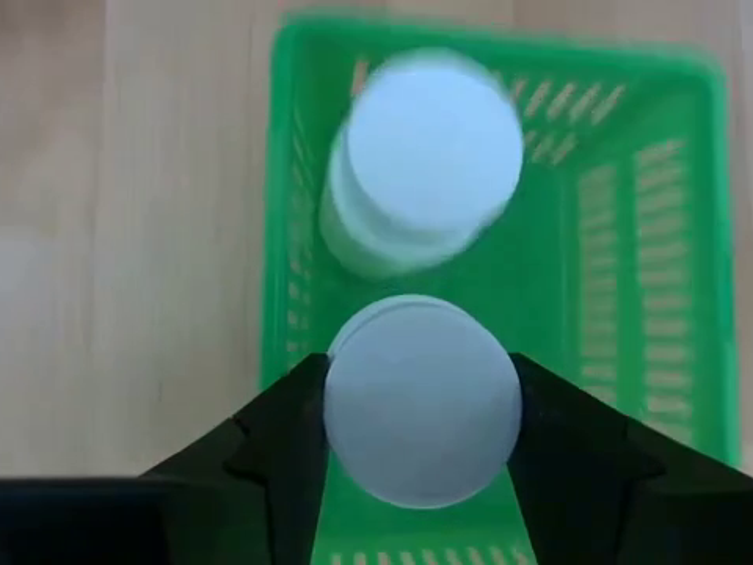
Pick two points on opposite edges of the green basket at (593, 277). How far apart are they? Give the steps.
True size ≈ 11.5 cm
Edges: (268, 209), (729, 260)
Apparent size = sqrt((729 - 268)^2 + (260 - 209)^2) = 464 px
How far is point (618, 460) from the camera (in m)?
0.062
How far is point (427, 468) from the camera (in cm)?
8.6
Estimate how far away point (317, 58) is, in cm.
12.4
